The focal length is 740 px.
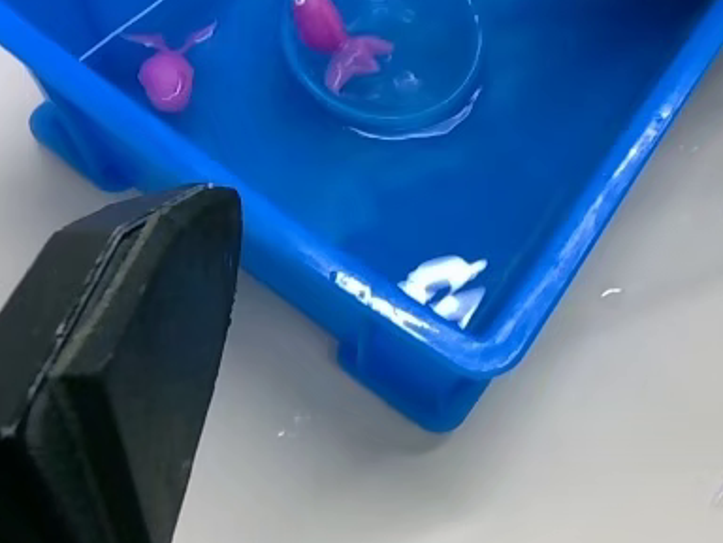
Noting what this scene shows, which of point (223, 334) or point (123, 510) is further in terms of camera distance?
point (223, 334)

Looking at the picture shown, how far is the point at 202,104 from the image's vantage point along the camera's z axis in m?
0.28

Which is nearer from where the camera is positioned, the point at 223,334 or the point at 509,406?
the point at 223,334

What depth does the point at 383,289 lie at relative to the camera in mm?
183

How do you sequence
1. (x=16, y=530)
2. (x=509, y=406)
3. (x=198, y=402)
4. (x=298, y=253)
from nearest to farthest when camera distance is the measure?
(x=16, y=530)
(x=198, y=402)
(x=298, y=253)
(x=509, y=406)

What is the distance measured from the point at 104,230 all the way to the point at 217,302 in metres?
0.02

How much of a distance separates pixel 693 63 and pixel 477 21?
0.09m

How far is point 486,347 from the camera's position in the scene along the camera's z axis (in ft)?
0.58

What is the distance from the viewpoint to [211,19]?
0.932 feet

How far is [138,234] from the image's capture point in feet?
0.24

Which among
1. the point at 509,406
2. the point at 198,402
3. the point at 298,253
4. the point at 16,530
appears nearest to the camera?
the point at 16,530

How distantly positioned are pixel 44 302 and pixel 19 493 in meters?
0.02

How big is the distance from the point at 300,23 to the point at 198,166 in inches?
4.01

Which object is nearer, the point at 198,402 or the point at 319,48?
the point at 198,402

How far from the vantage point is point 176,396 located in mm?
76

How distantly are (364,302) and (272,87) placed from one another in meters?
0.13

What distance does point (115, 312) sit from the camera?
0.214 ft

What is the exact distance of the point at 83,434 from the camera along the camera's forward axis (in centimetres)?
6.3

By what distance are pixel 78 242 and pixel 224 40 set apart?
0.753 feet

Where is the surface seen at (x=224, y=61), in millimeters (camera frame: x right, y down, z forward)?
(-50, -79, 282)

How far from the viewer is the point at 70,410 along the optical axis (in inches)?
2.41

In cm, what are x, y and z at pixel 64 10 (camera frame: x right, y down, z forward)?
(-9.4, -8.3, 24.4)

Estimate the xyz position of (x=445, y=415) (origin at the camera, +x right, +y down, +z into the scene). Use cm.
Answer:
(2.6, 4.4, 23.0)
